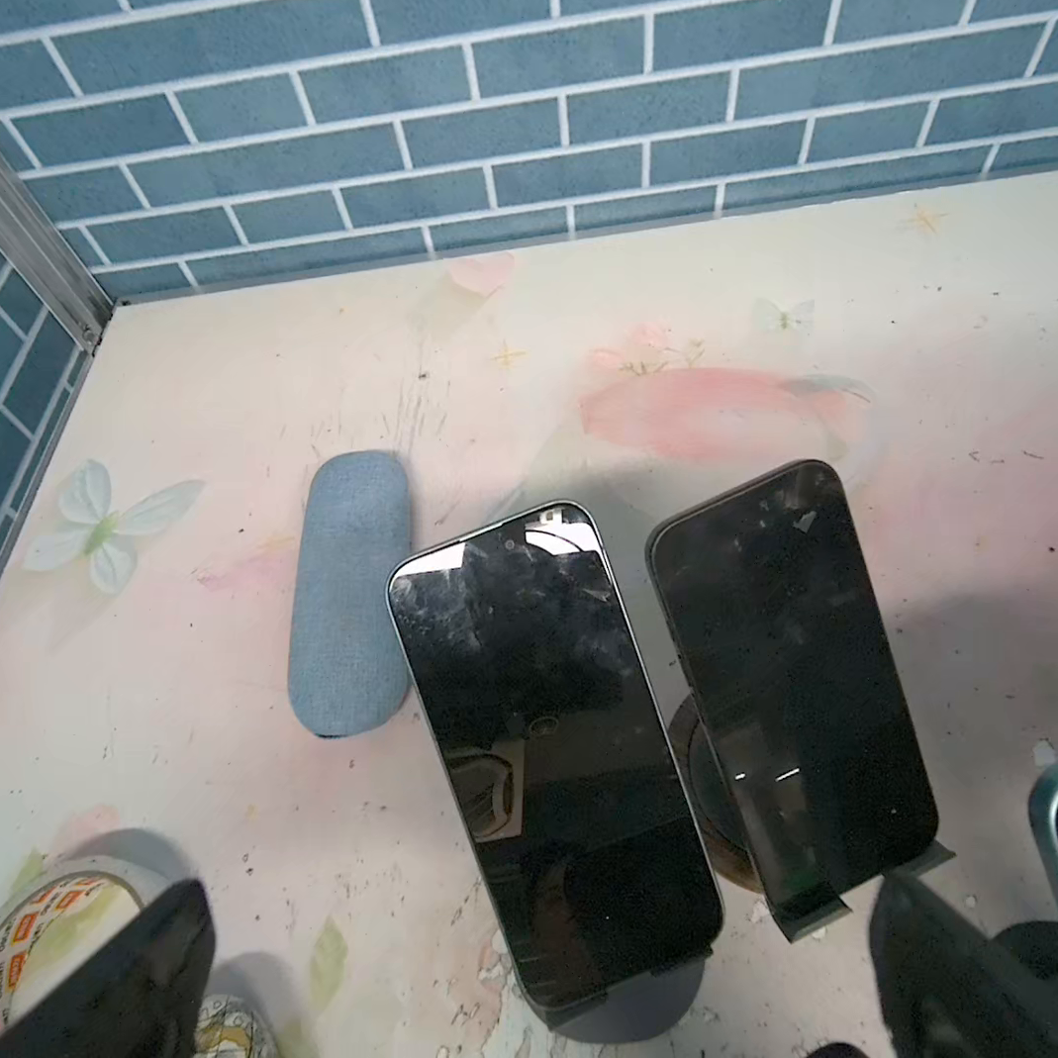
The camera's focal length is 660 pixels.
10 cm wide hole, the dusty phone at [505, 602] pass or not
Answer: Yep
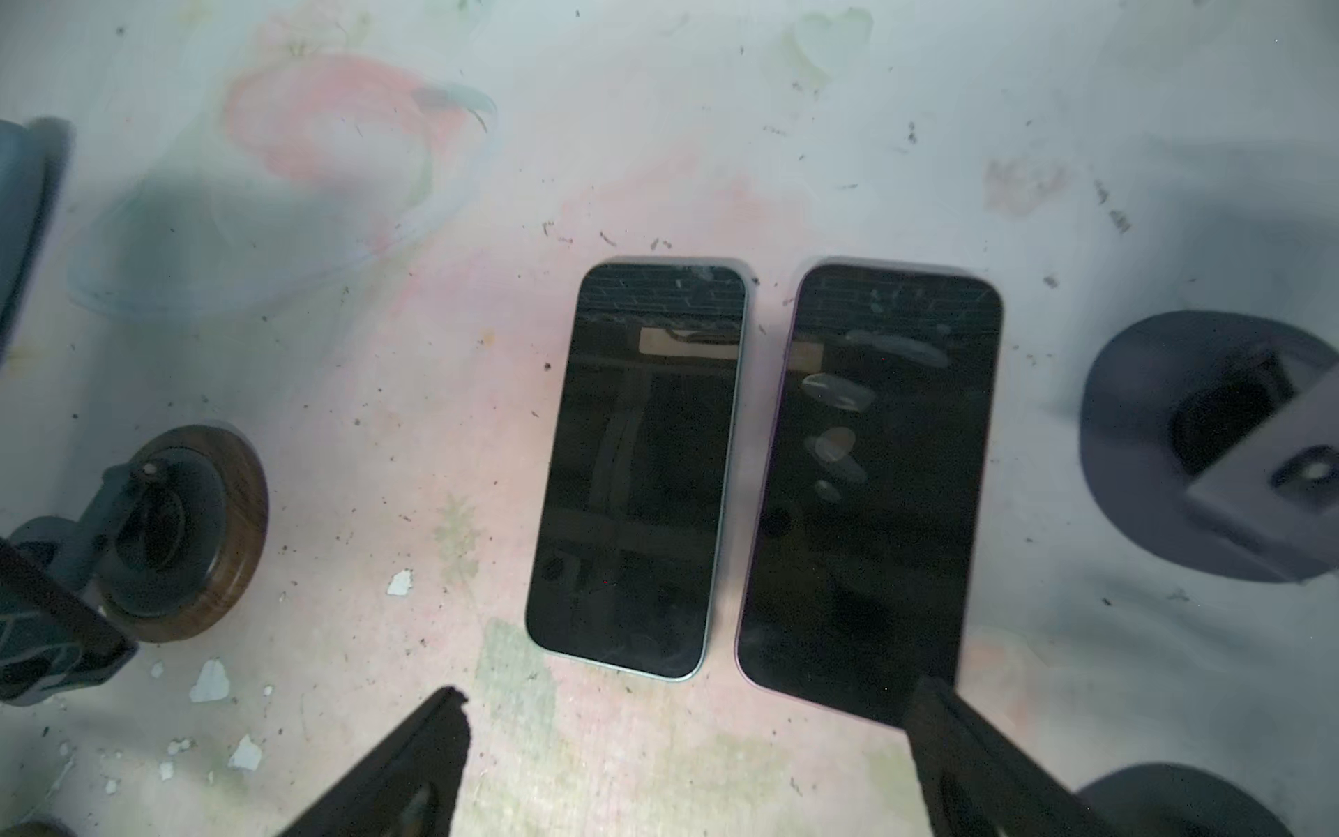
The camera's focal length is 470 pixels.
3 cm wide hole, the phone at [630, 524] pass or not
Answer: Nope
